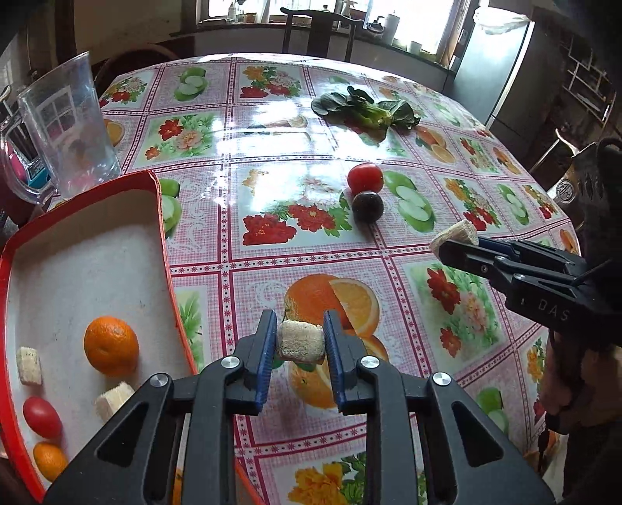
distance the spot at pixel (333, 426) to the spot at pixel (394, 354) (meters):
0.063
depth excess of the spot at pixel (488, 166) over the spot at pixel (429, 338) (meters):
0.171
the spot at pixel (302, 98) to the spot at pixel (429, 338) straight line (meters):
0.343
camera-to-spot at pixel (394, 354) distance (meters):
0.142
